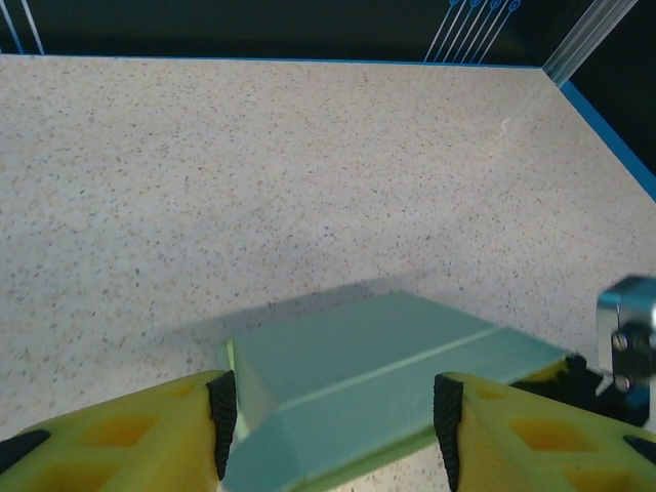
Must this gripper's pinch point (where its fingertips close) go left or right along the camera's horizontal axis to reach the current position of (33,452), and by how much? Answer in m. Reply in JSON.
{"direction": "left", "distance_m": 0.045}

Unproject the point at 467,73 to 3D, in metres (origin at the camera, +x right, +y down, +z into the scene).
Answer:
(0.216, -0.266, 0.613)

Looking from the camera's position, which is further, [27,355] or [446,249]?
[446,249]

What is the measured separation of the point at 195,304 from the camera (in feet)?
1.03

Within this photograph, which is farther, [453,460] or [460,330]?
[460,330]

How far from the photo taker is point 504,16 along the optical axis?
23.40 inches

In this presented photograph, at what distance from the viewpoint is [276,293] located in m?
0.34

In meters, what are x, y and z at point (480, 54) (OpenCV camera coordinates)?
(0.247, -0.309, 0.642)

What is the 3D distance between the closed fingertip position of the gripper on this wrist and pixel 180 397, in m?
0.04

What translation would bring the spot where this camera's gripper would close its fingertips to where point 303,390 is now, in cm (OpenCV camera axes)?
(-1.3, 3.5, 9.8)

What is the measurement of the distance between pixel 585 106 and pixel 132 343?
0.77 metres

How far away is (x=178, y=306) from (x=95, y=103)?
236mm

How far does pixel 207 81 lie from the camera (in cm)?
45.0

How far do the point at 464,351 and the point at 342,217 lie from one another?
0.21 m

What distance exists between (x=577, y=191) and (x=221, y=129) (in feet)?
1.51

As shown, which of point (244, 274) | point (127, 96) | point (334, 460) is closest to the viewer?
point (334, 460)

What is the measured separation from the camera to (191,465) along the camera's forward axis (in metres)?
0.07

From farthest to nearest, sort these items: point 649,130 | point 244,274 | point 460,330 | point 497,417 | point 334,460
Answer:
point 649,130
point 244,274
point 460,330
point 334,460
point 497,417

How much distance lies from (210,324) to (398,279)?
0.17 meters

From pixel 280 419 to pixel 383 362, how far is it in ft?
0.21

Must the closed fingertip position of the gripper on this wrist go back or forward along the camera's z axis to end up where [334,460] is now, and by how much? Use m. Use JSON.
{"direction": "forward", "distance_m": 0.060}

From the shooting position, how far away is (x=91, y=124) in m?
0.38

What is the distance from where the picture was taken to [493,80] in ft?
2.04

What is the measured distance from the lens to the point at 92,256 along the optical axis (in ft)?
1.02

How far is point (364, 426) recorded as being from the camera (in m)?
0.17

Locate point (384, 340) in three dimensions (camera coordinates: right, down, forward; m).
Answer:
(0.034, 0.057, 0.239)

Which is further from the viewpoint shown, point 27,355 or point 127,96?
point 127,96
